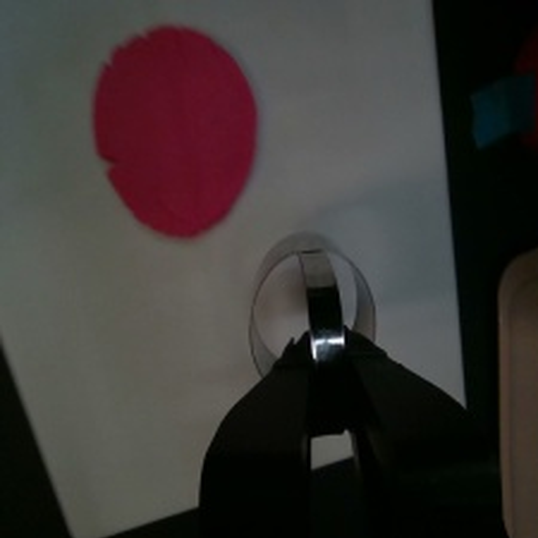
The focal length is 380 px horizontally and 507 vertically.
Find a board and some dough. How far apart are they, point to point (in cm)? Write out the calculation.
Board: at (359, 144), depth ~ 19.8 cm
Dough: at (175, 127), depth ~ 18.5 cm
Difference across the image ~ 9.3 cm
Depth difference = 19.8 - 18.5 = 1.3 cm
Straight-line distance = sqrt(difference across the image**2 + depth difference**2) = sqrt(9.3**2 + 1.3**2) = 9.4 cm
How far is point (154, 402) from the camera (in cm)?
21.1
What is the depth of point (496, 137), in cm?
20.3
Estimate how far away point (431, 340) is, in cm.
22.2
